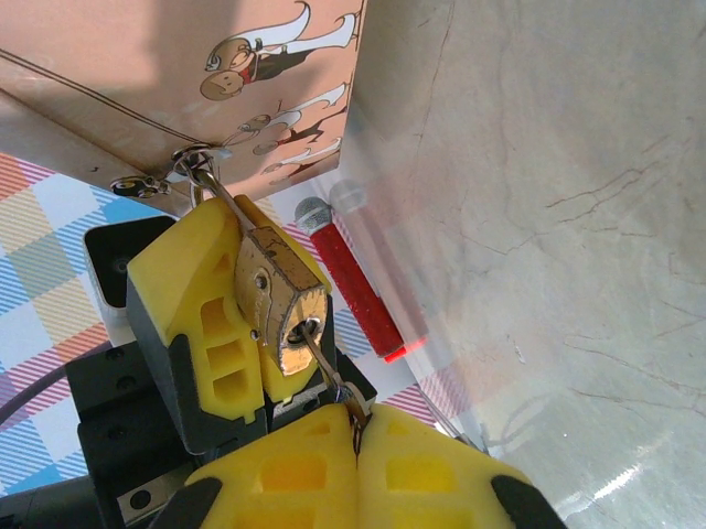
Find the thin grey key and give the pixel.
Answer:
[327, 369]

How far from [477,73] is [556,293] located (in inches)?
2.42

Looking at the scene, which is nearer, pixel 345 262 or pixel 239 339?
pixel 239 339

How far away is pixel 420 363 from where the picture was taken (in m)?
0.51

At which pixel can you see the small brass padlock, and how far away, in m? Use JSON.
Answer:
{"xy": [278, 300], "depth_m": 0.104}

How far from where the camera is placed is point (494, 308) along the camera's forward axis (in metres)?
0.17

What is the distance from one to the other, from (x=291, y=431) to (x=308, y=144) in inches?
5.09

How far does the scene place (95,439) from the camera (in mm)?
142

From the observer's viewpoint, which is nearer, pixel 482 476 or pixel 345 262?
pixel 482 476

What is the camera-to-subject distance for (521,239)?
12.2cm

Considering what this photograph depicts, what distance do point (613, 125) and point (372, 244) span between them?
33.0 cm

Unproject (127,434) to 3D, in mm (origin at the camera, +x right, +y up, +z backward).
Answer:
(-74, -57, -145)

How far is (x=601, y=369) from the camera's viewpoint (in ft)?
0.38

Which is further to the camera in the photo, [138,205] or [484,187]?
[138,205]

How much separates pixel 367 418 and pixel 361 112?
16.5cm

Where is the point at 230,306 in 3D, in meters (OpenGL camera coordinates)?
(-0.032, -0.011, -0.119)

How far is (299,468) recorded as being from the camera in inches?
2.81

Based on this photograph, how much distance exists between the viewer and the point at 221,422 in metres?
0.13

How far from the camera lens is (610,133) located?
0.07 m
